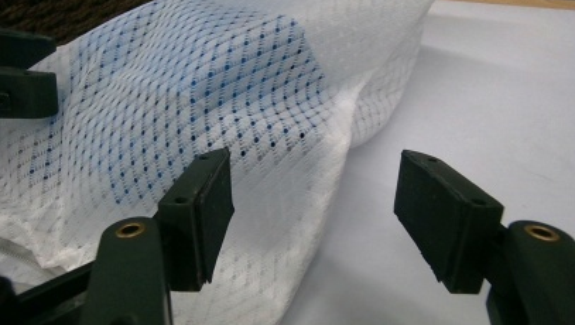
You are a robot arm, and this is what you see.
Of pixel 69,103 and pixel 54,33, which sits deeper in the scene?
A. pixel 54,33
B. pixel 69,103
A
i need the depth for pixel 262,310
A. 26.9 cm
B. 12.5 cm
B
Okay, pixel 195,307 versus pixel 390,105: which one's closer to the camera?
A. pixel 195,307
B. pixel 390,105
A
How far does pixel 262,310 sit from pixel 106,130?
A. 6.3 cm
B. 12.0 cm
B
